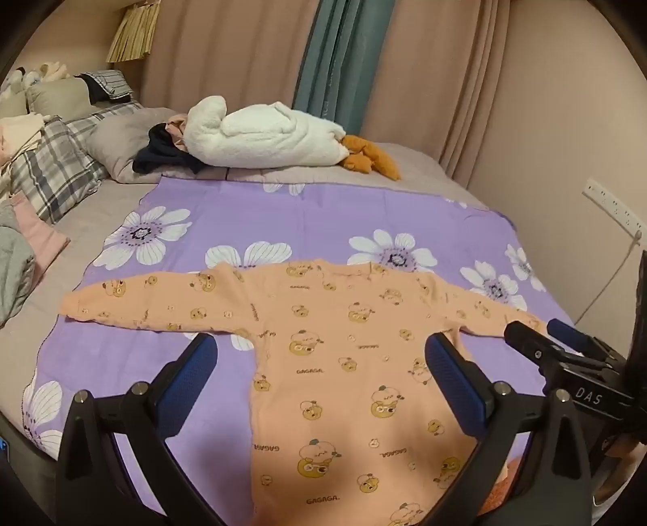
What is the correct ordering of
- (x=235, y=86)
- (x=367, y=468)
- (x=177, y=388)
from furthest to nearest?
(x=235, y=86)
(x=367, y=468)
(x=177, y=388)

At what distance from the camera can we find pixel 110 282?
0.999 ft

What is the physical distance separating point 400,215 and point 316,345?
1.644ft

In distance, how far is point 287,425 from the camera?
23.0 cm

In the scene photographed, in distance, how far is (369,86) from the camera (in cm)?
115.5

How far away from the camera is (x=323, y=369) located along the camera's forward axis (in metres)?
0.30

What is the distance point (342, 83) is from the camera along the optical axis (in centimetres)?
110.1

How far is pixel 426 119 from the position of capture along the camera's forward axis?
1254mm

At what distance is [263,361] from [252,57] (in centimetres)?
145.6

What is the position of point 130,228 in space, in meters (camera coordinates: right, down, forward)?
(-0.450, -0.084, 0.443)

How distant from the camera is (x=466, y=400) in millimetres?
69

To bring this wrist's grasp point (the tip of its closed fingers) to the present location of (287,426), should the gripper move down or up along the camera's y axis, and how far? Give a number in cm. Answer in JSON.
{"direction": "down", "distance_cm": 14.2}

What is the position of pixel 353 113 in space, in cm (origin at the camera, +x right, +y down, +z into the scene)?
(17.0, -87.9, 125.1)

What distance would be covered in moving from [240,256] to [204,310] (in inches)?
5.85

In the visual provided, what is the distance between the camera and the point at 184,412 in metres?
0.07

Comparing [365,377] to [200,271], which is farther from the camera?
[200,271]

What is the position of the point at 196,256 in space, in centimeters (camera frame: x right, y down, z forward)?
(-24.2, -1.6, 42.6)

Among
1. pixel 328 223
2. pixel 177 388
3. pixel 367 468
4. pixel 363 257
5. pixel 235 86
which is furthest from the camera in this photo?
pixel 235 86

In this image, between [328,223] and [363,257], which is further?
[328,223]

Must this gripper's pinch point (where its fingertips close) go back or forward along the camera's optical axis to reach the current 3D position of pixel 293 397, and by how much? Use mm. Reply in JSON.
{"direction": "forward", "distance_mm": 129}

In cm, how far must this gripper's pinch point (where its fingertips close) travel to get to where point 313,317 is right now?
24.8

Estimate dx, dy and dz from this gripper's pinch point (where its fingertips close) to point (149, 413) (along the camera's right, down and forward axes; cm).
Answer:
(-5.6, 1.2, -7.7)

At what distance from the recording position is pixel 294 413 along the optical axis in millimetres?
243

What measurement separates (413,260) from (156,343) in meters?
0.54

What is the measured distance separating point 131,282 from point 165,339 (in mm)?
137

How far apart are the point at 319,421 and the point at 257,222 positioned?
0.45 m

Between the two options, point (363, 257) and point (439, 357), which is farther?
point (363, 257)
